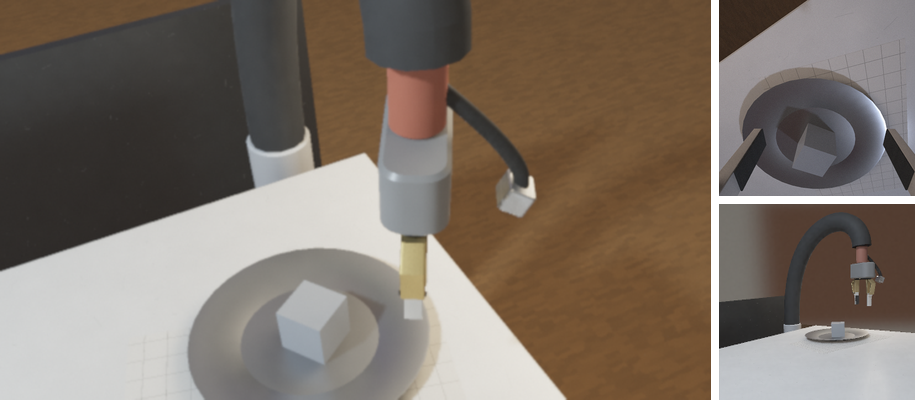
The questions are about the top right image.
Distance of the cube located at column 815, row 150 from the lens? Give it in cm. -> roughly 21.1 cm
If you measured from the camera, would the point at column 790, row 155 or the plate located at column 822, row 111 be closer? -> the plate located at column 822, row 111
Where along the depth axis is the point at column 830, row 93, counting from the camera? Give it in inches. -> roughly 8.6 in
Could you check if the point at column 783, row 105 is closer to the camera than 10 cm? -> no
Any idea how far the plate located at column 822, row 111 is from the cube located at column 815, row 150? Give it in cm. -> roughly 6.4 cm
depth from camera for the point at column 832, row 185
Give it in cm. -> roughly 31.3 cm
